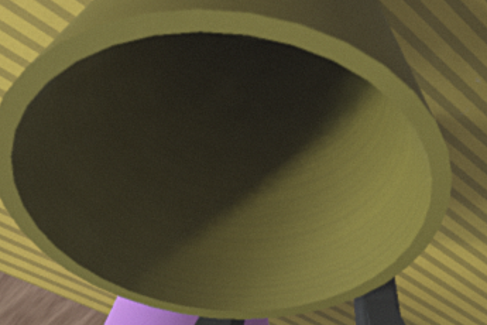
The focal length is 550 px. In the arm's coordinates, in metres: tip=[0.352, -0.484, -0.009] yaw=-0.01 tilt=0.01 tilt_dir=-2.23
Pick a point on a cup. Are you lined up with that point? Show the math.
Cup: at (227, 120)
Spot straight below the gripper: (302, 88)
Offset right in the picture: about -0.018 m
Offset up in the picture: about 0.018 m (measured in the arm's xy plane; from this camera angle, the point appears below the landing spot)
Picture right, in the arm's axes = (cos(yaw), sin(yaw)) = (cos(-0.01), sin(-0.01)) = (1.000, -0.010)
Picture up, in the arm's axes = (-sin(yaw), cos(yaw)) = (0.010, 1.000)
Move = offset right * picture right + offset up * picture up = -0.018 * (1.000, -0.010) + 0.018 * (0.010, 1.000) = (-0.018, 0.018) m
New position = tip + move = (0.352, -0.484) + (-0.018, 0.018) = (0.334, -0.466) m
Length of the move = sqrt((-0.018)^2 + 0.018^2) = 0.025 m
Lined up (within 0.02 m)? 0.025 >= 0.02, so no
